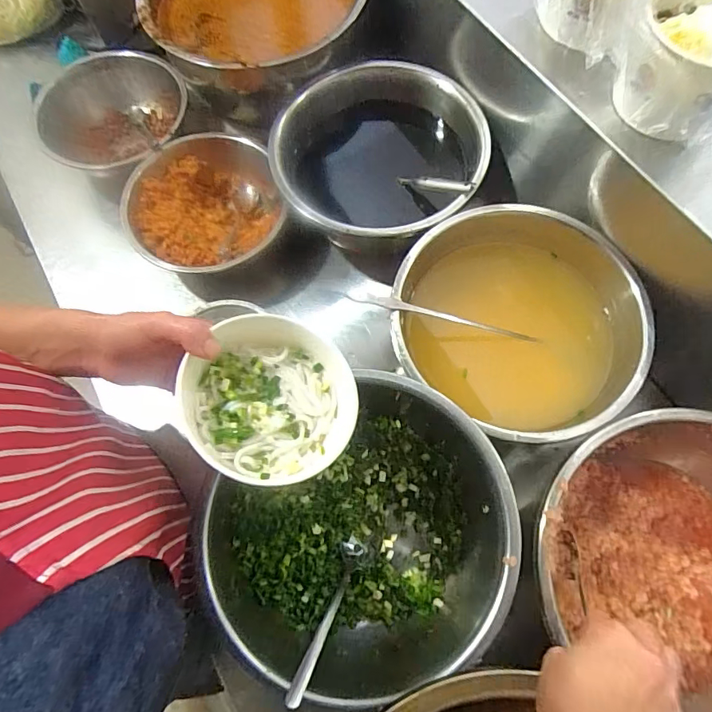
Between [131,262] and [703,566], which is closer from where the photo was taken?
[703,566]

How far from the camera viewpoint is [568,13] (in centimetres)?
47.7

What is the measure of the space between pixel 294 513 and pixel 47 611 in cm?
31.0

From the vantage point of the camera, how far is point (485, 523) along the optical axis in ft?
1.665

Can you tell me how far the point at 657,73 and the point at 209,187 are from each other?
22.00 inches

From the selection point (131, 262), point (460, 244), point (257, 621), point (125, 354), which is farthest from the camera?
point (131, 262)

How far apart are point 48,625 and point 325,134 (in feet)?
2.359

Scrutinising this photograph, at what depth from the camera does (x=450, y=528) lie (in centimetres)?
51.4

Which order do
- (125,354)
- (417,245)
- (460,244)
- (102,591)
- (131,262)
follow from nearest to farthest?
(102,591)
(125,354)
(417,245)
(460,244)
(131,262)

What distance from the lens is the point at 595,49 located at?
0.483 metres

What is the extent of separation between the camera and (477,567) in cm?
49.9

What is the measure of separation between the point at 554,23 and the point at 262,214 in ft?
1.378

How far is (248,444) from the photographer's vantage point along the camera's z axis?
35.8 centimetres

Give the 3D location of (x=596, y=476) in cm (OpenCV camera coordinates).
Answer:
(27.2, 13.7, 52.6)

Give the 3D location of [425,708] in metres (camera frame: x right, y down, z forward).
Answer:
(0.053, 0.266, 0.351)

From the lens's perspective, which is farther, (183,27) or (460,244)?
(183,27)

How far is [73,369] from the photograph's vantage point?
14.32 inches

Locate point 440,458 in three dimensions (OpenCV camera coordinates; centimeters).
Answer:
(9.5, 11.5, 52.3)

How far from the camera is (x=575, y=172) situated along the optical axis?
25.41 inches

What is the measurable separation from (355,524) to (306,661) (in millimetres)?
145

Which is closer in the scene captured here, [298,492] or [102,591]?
[102,591]

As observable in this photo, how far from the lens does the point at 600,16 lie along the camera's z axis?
45.7 cm

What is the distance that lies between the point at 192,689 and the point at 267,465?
376mm
